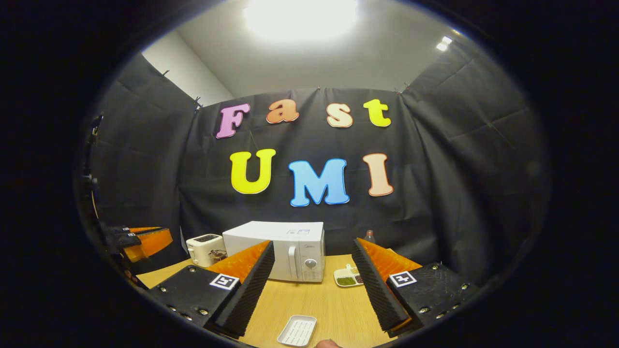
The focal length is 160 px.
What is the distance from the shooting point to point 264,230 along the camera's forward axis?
1.997 ft

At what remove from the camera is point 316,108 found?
97.6 centimetres

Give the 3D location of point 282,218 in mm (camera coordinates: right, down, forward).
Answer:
(-163, 272, 858)

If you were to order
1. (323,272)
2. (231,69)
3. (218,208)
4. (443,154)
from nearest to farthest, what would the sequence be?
(323,272) < (443,154) < (218,208) < (231,69)

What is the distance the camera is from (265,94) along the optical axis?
1.024 m

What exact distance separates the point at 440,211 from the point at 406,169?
0.376 m

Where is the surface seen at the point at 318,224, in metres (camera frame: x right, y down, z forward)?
(0.037, 0.264, 0.729)

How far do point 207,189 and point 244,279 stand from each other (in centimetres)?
105.2

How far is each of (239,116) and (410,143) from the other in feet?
4.003

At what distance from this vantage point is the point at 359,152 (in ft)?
2.972

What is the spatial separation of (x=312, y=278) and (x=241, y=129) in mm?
1079

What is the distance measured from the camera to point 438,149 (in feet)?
2.275

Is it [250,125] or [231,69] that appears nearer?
[250,125]

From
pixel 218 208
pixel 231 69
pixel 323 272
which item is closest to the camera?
pixel 323 272

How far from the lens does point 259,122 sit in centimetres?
97.7

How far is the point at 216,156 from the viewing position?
3.061 ft

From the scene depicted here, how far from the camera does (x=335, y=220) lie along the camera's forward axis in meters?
0.842

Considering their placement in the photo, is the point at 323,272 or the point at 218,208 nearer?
the point at 323,272

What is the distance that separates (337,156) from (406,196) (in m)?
0.514

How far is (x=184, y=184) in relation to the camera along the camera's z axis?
0.896m

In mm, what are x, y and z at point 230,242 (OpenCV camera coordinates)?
(-321, 295, 510)

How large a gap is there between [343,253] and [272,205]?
20.58 inches

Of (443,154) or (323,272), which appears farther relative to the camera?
(443,154)
